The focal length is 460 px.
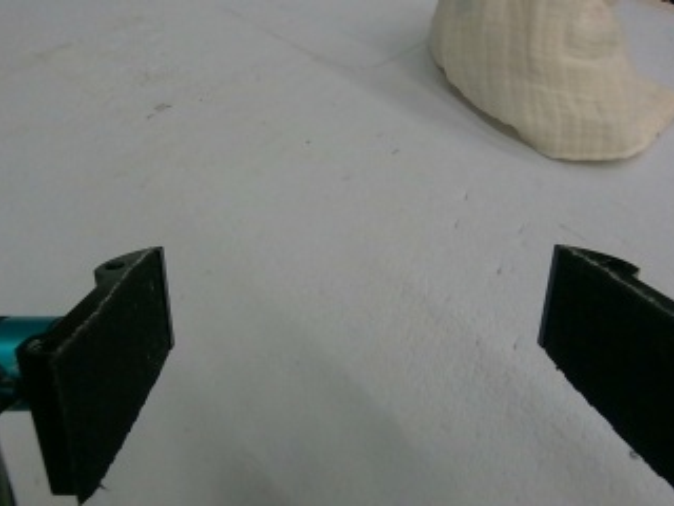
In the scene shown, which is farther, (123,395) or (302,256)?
(302,256)

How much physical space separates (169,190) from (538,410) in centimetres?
17.0

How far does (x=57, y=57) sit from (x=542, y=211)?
0.285m

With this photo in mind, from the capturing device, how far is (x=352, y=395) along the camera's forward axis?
0.151 metres

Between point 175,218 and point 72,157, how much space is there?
6.8cm

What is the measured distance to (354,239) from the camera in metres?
0.194

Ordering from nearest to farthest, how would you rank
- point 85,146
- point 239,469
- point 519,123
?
point 239,469, point 85,146, point 519,123

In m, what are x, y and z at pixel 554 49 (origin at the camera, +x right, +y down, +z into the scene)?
(0.105, -0.098, 0.227)

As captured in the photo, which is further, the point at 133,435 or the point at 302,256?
the point at 302,256

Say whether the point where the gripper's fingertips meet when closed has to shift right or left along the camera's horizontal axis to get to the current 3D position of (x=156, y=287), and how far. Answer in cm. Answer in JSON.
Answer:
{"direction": "left", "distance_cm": 3.9}

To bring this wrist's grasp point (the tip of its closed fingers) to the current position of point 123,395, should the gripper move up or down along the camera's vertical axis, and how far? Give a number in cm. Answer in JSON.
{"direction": "down", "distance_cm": 1.8}

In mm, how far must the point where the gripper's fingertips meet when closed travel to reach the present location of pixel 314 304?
61

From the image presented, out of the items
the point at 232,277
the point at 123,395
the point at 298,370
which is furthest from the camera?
the point at 232,277

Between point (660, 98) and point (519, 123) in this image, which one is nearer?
point (519, 123)

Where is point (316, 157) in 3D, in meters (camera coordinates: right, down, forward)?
(-0.010, -0.047, 0.225)

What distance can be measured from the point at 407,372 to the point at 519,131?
0.487 ft

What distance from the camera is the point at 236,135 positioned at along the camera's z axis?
0.755 feet

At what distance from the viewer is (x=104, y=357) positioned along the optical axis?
0.234 feet

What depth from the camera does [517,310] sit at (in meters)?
0.178

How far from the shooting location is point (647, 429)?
0.077m

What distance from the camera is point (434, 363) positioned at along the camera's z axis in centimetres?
16.1

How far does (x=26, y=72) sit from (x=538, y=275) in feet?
0.957

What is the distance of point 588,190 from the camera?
22.4 centimetres

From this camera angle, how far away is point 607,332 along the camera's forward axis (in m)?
0.084

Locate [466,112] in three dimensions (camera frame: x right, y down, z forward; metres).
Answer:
(0.071, -0.077, 0.258)

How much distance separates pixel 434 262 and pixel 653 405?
11.6cm

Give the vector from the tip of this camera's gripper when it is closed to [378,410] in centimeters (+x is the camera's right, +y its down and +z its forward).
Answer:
(1.2, 4.4, 3.7)
